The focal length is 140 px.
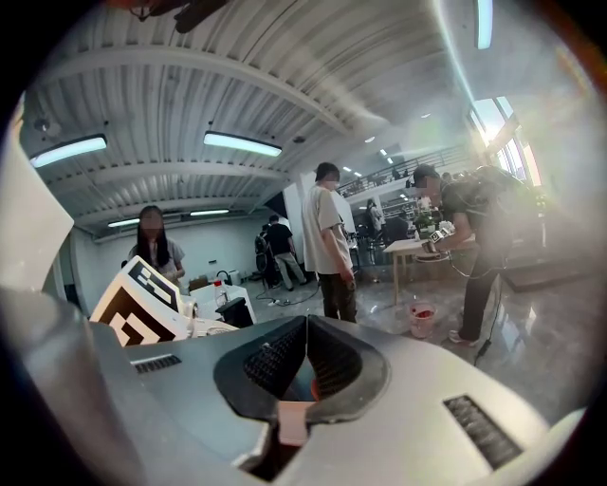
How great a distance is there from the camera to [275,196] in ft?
15.413

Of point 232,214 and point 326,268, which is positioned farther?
point 232,214

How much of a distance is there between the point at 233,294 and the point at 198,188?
2893mm

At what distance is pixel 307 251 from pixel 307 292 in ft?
6.545

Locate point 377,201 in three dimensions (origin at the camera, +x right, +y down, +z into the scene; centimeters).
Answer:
(164.2, -98.2, 306.3)

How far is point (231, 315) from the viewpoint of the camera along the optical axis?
14.74 inches

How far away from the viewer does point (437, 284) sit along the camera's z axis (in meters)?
1.736

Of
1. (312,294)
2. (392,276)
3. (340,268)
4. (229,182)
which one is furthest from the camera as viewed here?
(229,182)

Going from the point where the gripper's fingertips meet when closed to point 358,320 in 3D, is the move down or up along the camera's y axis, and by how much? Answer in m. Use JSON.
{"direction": "down", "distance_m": 0.886}

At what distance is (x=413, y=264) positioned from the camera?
2143 mm

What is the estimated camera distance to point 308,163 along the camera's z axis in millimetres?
3122

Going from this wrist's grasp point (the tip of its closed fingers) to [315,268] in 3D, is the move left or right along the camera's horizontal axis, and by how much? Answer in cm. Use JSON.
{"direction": "right", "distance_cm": 7.2}

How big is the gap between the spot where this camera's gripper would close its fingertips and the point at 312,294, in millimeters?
2810

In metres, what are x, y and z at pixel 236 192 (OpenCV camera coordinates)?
(-2.144, -1.576, 3.971)

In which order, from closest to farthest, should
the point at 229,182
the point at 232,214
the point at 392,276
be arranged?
the point at 392,276
the point at 229,182
the point at 232,214

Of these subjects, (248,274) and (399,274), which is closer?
(399,274)

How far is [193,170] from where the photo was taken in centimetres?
209.8

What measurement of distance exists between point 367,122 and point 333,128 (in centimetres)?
65.5

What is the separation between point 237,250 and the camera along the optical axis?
492.5 cm

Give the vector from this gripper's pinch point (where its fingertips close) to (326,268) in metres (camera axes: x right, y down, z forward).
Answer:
(0.149, 0.123, 0.921)

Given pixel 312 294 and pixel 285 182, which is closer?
pixel 312 294

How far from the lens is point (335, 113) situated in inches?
73.25

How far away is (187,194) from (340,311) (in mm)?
4365

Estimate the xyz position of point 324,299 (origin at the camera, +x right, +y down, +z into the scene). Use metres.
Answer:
(0.162, 0.509, 1.262)

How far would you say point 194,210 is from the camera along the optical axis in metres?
3.788

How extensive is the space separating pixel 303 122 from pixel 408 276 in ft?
10.503

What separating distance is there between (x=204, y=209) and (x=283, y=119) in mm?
3730
